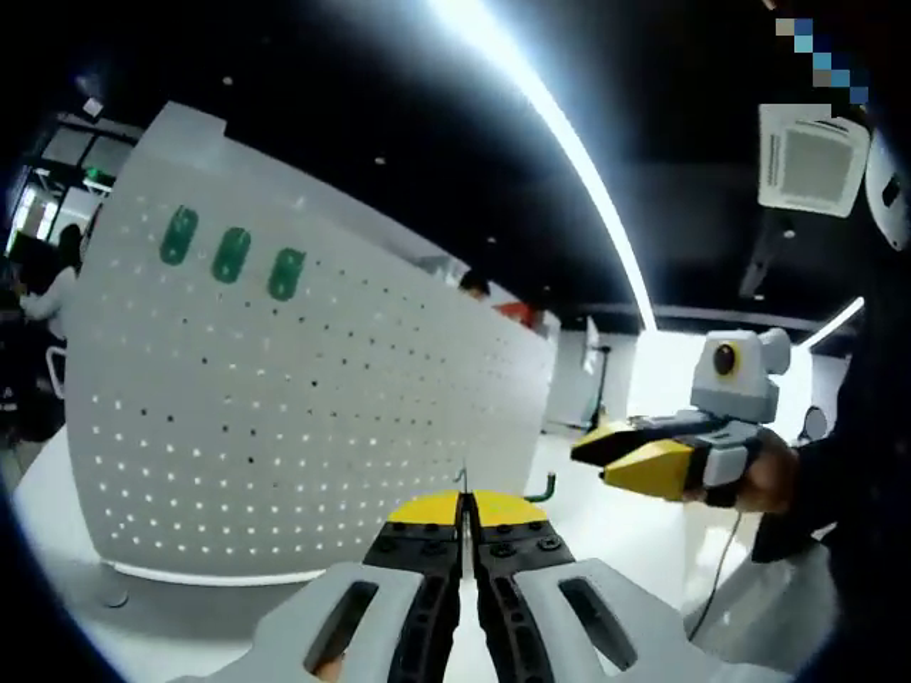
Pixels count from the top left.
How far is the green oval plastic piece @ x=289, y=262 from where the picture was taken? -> approximately 21.7 cm
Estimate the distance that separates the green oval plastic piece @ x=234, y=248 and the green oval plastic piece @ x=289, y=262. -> approximately 5.2 cm
